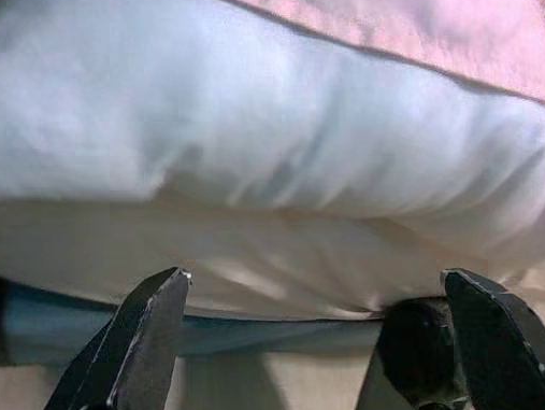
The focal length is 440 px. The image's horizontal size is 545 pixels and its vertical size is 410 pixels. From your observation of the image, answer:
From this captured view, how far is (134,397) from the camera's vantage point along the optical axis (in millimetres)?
75

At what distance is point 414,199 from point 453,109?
0.161ft

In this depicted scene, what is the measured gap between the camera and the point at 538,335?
0.08m

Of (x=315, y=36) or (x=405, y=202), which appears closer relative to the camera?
(x=315, y=36)

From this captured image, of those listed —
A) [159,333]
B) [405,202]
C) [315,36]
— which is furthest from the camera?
[405,202]

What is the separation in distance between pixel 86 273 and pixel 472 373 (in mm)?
270

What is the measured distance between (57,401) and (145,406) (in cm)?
1.7

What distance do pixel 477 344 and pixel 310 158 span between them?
10.9 centimetres

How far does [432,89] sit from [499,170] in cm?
6.9

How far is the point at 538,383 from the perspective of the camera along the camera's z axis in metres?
0.07

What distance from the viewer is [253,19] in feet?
0.48

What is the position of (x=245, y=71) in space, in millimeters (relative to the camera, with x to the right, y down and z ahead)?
(-10, -46, 151)

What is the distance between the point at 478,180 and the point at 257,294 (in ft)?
0.62

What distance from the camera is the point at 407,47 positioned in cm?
17.1

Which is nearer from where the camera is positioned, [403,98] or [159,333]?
[159,333]

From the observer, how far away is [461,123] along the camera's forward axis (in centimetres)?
19.1

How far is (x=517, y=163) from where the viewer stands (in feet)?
0.70

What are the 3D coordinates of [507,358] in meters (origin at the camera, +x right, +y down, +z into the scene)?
(0.044, 0.029, 0.080)

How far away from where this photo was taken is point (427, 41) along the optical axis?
6.88 inches

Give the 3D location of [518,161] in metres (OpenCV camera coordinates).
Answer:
(0.122, -0.021, 0.214)

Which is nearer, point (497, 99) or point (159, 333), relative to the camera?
point (159, 333)

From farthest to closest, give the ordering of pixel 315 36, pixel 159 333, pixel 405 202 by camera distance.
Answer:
pixel 405 202
pixel 315 36
pixel 159 333

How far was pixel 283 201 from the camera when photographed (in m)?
0.21
